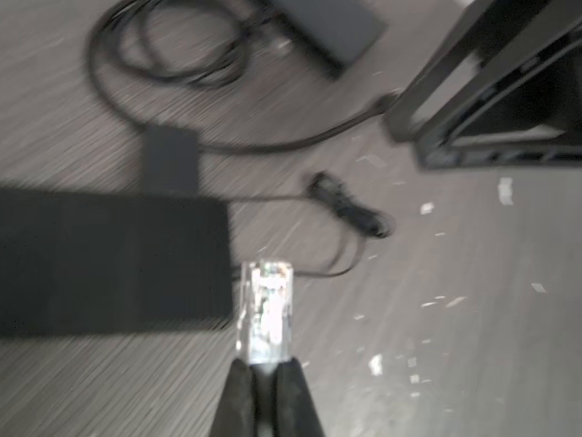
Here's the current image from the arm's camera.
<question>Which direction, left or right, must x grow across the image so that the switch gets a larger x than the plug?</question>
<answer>Left</answer>
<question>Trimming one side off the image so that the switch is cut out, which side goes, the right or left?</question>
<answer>Left</answer>
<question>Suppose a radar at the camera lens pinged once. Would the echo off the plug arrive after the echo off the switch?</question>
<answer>No</answer>
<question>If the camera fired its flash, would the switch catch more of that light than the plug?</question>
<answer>No</answer>
